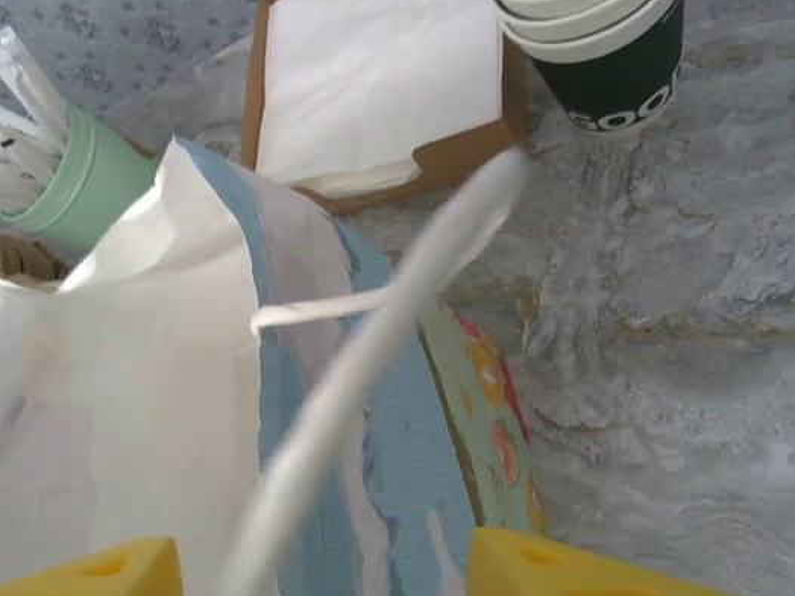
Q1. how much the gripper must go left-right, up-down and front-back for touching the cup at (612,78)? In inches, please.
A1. right by 6.0 inches, then up by 2.5 inches, then forward by 10.3 inches

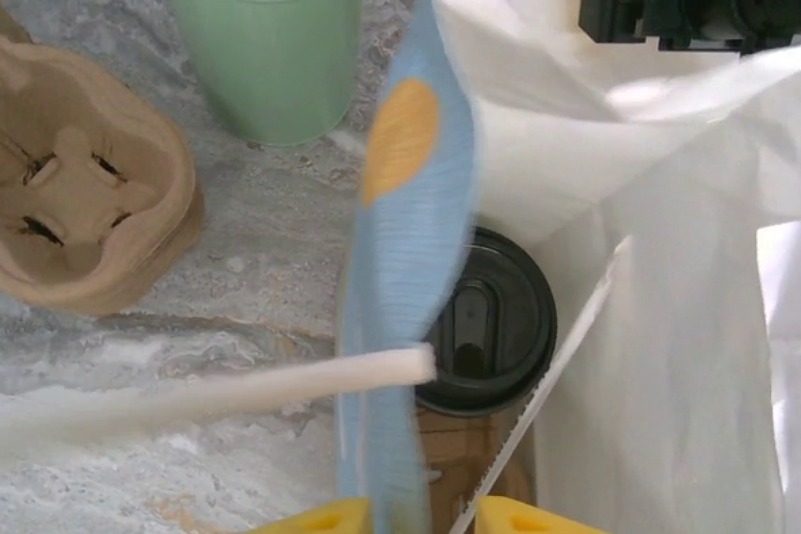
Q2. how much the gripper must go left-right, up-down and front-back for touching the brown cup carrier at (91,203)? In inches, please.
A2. left by 6.8 inches, then up by 0.4 inches, then forward by 8.0 inches

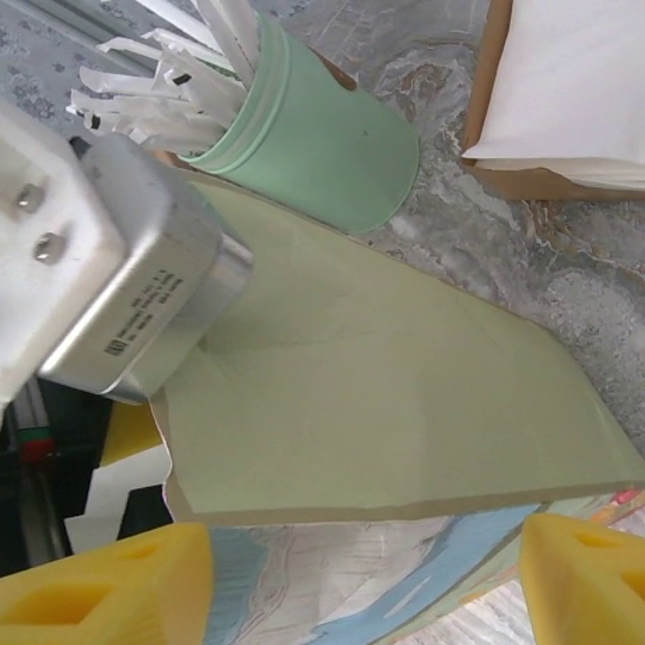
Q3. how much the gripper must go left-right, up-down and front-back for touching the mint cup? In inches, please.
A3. left by 1.1 inches, then up by 1.2 inches, then forward by 12.4 inches

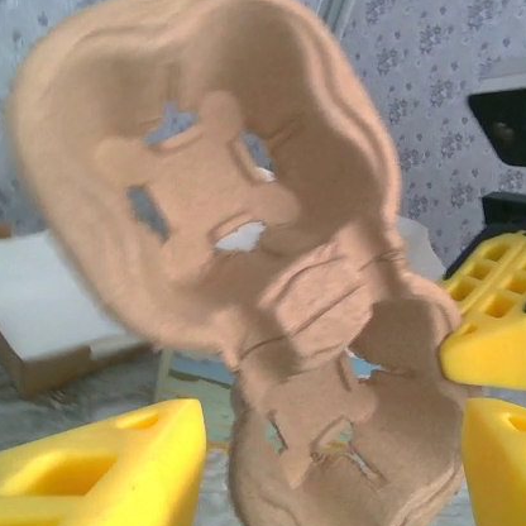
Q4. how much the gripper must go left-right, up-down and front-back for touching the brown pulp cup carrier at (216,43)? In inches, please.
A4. left by 1.5 inches, then up by 2.4 inches, then forward by 4.1 inches

